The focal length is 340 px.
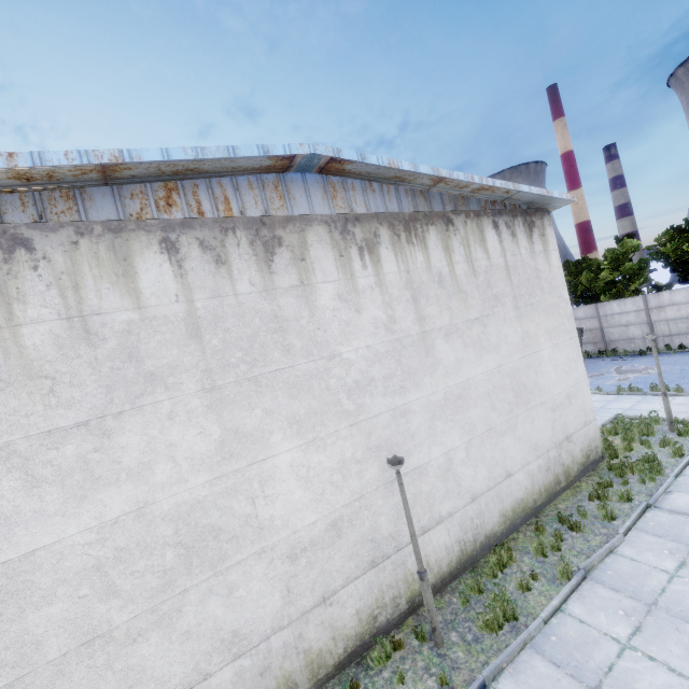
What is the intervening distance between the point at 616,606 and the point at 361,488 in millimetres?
4753

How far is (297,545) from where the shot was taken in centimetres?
579

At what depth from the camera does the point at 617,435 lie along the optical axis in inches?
476

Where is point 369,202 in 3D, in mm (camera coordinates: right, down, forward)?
(533, -2984, 7262)

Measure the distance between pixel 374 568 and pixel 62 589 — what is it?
474 cm

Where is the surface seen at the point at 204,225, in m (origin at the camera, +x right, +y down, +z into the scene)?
(-2.27, -1.92, 5.57)

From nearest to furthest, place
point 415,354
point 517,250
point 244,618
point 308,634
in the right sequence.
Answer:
point 244,618 → point 308,634 → point 415,354 → point 517,250

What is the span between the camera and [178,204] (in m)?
5.41

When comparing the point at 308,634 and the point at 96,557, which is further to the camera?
the point at 308,634

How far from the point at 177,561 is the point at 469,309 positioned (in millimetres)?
7601

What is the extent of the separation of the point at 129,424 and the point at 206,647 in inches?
135

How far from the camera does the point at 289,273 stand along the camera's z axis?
6.21 metres

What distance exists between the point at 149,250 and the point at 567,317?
439 inches

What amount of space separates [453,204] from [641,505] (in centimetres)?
841

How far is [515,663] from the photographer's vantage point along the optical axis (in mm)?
5395

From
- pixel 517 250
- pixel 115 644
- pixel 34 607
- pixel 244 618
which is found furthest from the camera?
pixel 517 250

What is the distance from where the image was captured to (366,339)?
6.88 m

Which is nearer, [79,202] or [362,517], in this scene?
[79,202]

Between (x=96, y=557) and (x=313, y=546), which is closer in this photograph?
(x=96, y=557)

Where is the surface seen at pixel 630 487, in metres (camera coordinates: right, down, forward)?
(7.03, 3.51, 8.47)

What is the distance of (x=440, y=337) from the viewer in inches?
310

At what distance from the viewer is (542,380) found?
31.4ft

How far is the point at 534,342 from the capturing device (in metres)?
9.57
